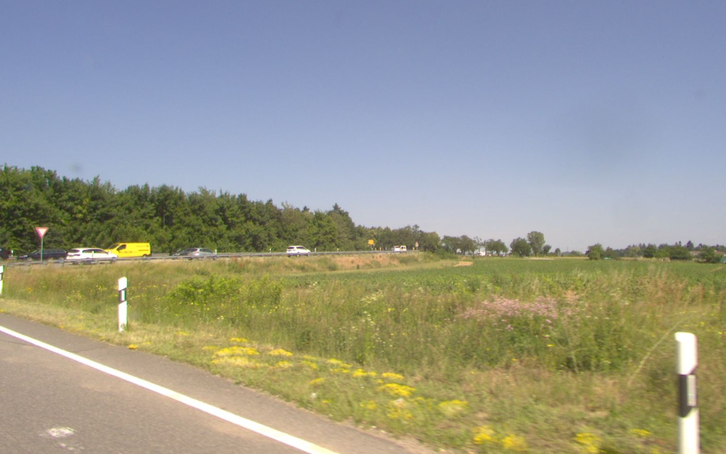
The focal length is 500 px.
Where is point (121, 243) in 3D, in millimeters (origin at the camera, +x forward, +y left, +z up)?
(56494, 26837, -1798)

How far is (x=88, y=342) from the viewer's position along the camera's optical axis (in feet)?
26.4

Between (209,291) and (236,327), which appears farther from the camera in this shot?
(209,291)

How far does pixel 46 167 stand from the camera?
201ft

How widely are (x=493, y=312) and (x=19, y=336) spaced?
8.07 meters

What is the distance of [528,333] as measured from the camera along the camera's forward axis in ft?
25.7

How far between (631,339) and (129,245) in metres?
58.6

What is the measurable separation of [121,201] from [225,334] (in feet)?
214

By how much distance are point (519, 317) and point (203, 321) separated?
6759mm

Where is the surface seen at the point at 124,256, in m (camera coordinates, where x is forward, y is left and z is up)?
(46.52, 21.80, -2.68)

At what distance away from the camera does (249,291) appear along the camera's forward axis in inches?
540

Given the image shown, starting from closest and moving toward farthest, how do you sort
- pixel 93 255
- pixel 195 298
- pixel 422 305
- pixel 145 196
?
pixel 422 305
pixel 195 298
pixel 93 255
pixel 145 196

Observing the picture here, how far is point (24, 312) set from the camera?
452 inches

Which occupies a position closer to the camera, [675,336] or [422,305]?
[675,336]

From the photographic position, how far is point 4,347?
7.47 meters

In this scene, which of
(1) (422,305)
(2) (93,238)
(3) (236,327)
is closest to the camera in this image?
(1) (422,305)

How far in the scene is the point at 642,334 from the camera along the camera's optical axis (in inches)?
264

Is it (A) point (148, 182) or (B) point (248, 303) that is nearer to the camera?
(B) point (248, 303)

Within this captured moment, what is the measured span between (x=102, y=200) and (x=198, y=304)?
58121 millimetres

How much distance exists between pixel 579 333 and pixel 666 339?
3.71 feet

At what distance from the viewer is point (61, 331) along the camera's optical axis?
8.99 m

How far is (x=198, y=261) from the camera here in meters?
52.0

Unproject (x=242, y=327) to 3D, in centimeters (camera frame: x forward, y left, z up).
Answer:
(962, 232, -186)
